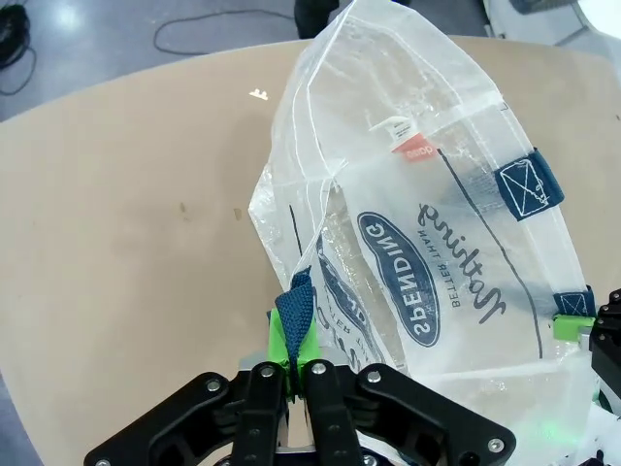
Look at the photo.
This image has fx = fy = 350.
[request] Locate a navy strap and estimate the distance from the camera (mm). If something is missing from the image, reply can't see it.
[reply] (295, 316), 128 millimeters
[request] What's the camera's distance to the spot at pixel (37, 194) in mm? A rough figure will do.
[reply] 326
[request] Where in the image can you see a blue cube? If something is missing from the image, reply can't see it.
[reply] can't see it
